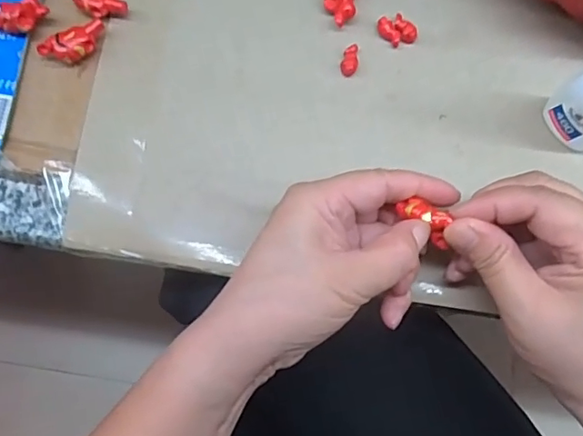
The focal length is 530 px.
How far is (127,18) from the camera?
1.071ft

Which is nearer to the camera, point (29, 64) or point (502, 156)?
point (502, 156)

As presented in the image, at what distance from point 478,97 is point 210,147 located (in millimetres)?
153

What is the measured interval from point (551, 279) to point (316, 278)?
0.103 metres

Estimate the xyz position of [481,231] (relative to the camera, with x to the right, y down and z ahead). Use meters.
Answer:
(0.086, 0.006, 0.236)

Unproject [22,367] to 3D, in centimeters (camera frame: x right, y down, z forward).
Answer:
(-54.5, 30.5, 106.7)

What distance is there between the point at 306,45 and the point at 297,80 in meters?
0.022

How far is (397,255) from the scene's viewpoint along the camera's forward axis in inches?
8.90

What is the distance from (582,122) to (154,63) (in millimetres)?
235

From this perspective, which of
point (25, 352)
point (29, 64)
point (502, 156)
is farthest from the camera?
point (25, 352)

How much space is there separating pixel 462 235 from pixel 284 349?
0.312 feet

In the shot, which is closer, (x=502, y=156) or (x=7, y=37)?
(x=502, y=156)

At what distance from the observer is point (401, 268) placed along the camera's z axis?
22.6 centimetres

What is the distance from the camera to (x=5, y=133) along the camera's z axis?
30.7cm

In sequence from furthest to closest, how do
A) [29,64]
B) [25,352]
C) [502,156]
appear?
[25,352] > [29,64] > [502,156]

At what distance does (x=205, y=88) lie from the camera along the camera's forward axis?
312 mm

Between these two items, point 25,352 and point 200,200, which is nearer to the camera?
point 200,200

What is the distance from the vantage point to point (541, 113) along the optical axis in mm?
295

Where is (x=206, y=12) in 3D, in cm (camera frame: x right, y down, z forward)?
(-5.0, -12.1, 32.3)

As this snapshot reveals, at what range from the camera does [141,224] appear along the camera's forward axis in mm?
296

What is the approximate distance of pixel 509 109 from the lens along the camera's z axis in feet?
0.974

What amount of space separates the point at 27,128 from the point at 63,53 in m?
0.047

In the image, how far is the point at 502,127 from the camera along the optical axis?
11.72 inches
